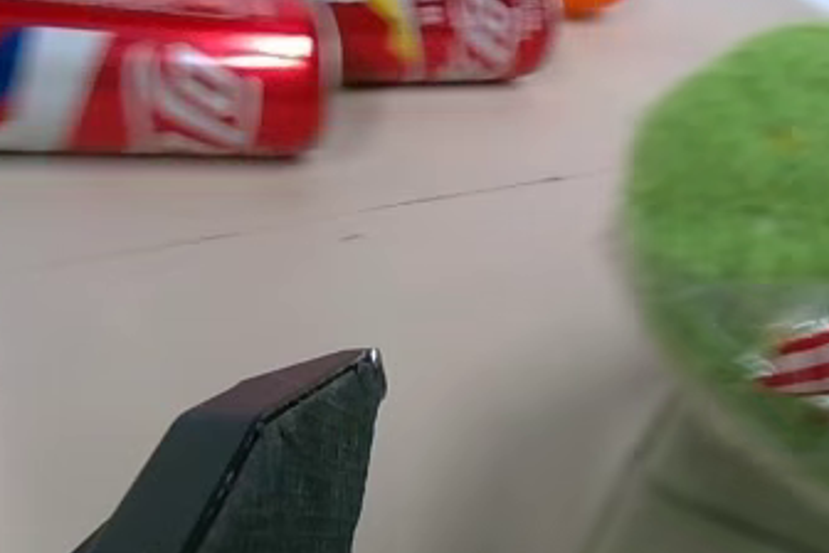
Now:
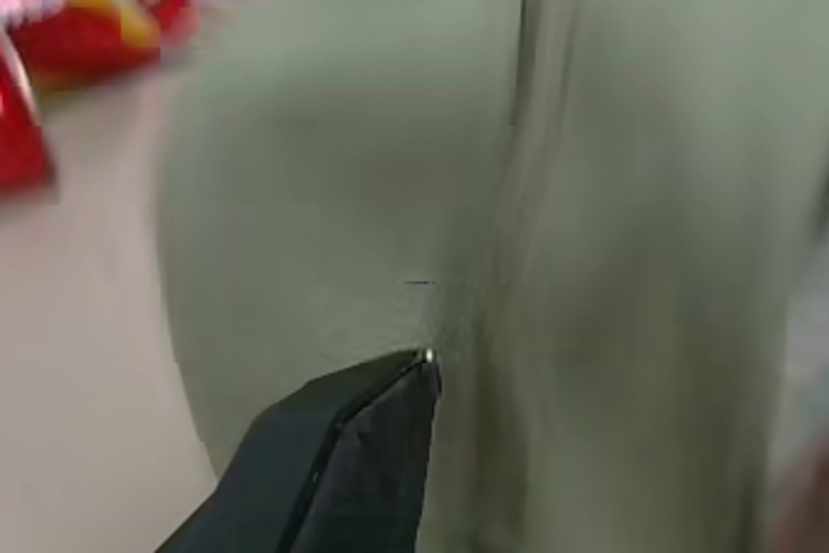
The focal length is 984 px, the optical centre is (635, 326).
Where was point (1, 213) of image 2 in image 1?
[250, 166]
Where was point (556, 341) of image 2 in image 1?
out of view
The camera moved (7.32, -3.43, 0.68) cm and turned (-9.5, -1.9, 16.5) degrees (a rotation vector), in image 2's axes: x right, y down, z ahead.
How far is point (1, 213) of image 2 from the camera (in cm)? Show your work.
Same point in image 1: (250, 166)
Lens distortion: too large to triangulate
Depth by eye ~ 32.9 cm
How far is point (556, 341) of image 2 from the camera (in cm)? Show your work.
Same point in image 1: out of view, so can't triangulate
Depth by eye ~ 11.1 cm
